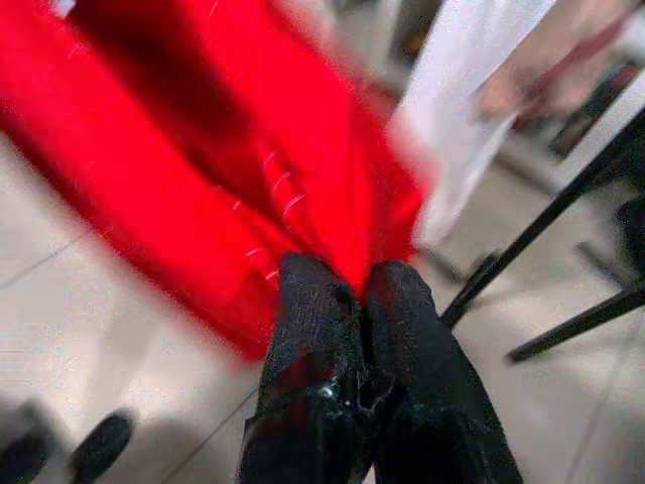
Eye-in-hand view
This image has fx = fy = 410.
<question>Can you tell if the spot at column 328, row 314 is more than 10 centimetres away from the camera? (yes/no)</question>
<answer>no</answer>
